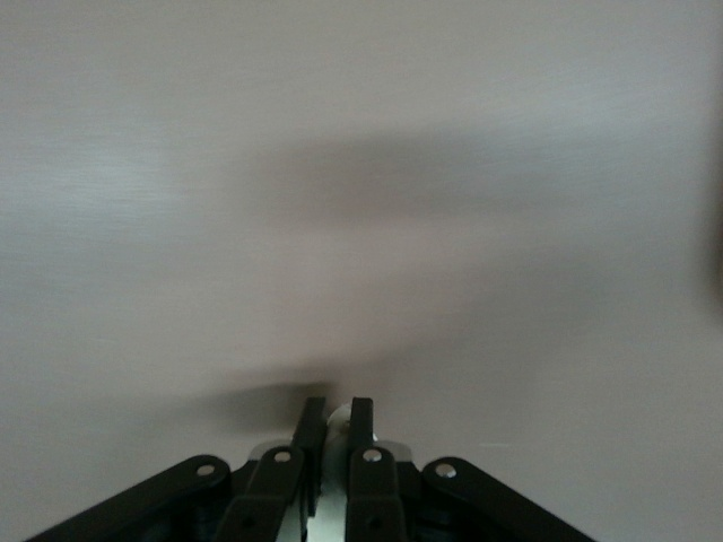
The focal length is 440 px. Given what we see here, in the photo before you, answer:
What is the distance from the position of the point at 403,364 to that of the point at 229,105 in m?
0.12

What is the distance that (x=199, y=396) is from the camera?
175 mm

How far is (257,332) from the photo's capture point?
172 mm

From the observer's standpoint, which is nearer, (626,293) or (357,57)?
(357,57)

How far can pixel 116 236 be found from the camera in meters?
0.16

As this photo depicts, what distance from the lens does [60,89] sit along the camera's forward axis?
0.15 meters

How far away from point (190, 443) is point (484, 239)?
146 millimetres

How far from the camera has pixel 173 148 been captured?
155 millimetres

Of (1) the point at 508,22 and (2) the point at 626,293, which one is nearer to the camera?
(1) the point at 508,22

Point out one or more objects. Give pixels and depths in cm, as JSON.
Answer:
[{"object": "bun", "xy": [338, 414], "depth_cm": 16.1}]

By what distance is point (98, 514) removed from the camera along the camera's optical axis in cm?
9.5

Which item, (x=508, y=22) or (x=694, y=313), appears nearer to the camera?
(x=508, y=22)

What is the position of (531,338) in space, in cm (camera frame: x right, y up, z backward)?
(7.2, -2.7, -18.8)

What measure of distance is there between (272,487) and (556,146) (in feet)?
0.51

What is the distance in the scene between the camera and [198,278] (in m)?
0.17

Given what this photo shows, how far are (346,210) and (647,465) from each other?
0.19m

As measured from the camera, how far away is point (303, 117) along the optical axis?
0.521 ft

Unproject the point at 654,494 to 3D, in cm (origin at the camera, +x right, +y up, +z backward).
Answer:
(14.2, -10.7, -21.3)
